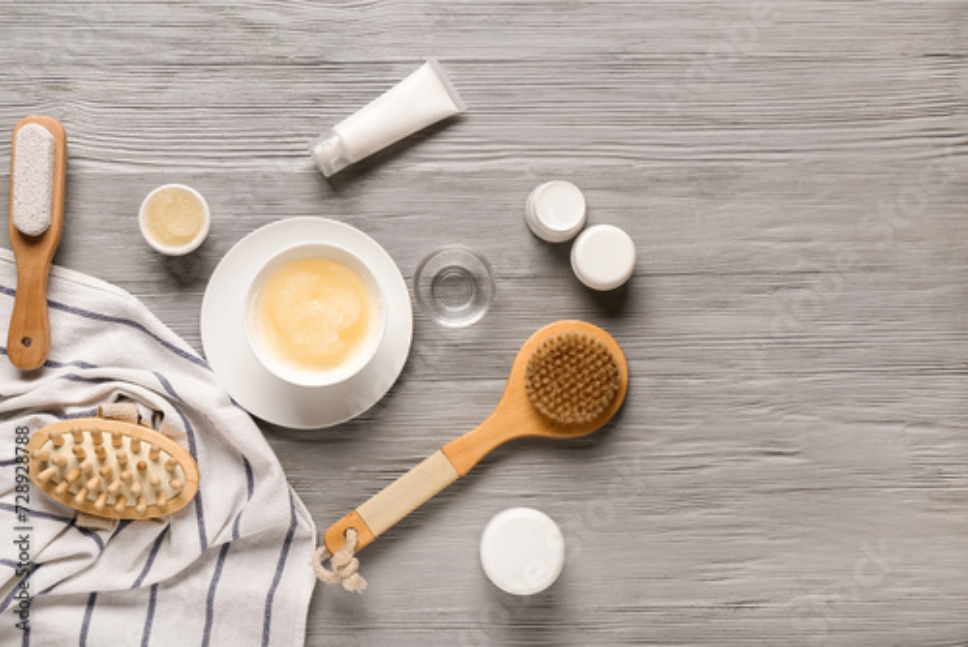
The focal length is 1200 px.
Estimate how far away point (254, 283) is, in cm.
85.3
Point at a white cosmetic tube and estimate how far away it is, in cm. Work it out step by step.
Location: (388, 119)
Edges: (316, 161), (450, 82)
Size in pixels = √((450 − 316)² + (161 − 82)²) = 156 px
Actual size ≈ 11.7 cm
Distance from the camera = focal length × actual size / size in pixels = 1200 × 11.7 / 156 = 90.0 cm
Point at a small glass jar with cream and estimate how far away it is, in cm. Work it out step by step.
Location: (175, 219)
Edges: (142, 206), (208, 233)
Size in pixels = √((208 − 142)² + (233 − 206)²) = 71 px
Actual size ≈ 5.3 cm
Distance from the camera = focal length × actual size / size in pixels = 1200 × 5.3 / 71 = 89.6 cm
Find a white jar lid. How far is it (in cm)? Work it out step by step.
Location: (521, 551)
Edges: (506, 510), (539, 591)
Size in pixels = √((539 − 506)² + (591 − 510)²) = 87 px
Actual size ≈ 6.5 cm
Distance from the camera = focal length × actual size / size in pixels = 1200 × 6.5 / 87 = 89.7 cm
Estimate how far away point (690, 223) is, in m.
0.923
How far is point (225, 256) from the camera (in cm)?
88.4
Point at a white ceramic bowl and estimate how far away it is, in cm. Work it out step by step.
Location: (364, 343)
Edges: (304, 386), (332, 245)
Size in pixels = √((332 − 304)² + (386 − 245)²) = 144 px
Actual size ≈ 10.4 cm
Distance from the camera = focal length × actual size / size in pixels = 1200 × 10.4 / 144 = 86.7 cm
